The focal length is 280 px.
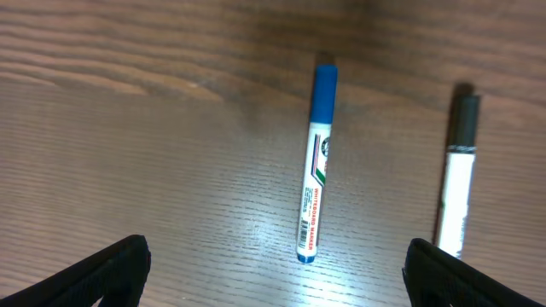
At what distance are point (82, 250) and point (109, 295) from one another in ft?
0.661

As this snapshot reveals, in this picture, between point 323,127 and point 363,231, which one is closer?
point 323,127

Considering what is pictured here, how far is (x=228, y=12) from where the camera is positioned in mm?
198

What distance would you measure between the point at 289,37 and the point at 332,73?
43 millimetres

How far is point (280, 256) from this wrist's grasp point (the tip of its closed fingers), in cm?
12.9

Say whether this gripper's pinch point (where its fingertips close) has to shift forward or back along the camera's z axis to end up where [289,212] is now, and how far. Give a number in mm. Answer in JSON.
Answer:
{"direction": "forward", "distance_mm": 115}

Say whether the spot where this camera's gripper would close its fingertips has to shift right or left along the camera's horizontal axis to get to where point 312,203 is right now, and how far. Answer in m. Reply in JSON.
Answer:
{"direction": "right", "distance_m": 0.027}

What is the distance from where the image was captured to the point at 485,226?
19.5 cm

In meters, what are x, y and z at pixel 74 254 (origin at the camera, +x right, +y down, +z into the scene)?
(-0.174, 0.087, 0.238)

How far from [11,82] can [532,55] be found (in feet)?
1.275

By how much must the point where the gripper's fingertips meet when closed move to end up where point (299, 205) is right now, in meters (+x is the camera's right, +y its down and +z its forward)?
(0.019, 0.005, 0.113)

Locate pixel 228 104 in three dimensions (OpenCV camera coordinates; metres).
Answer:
(-0.035, -0.037, 0.206)

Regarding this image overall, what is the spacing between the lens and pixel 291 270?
216 mm

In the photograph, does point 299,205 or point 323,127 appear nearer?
point 323,127

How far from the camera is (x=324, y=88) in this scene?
183mm

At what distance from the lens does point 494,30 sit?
0.591 ft

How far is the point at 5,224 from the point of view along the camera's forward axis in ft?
0.796

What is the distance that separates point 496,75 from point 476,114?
0.110ft

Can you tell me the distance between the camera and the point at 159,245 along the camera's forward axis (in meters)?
0.227

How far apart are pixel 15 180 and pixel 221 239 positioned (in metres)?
0.187

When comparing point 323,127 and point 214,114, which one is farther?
point 214,114

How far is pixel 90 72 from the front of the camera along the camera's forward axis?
0.711 ft

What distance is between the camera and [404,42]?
18.7 cm

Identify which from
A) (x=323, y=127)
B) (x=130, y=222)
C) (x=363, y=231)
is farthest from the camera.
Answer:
(x=130, y=222)

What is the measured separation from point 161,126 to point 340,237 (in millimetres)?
161

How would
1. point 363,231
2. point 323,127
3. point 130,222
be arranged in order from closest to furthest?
point 323,127 → point 363,231 → point 130,222

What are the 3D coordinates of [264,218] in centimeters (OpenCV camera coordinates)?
(-0.9, 5.0, 21.3)
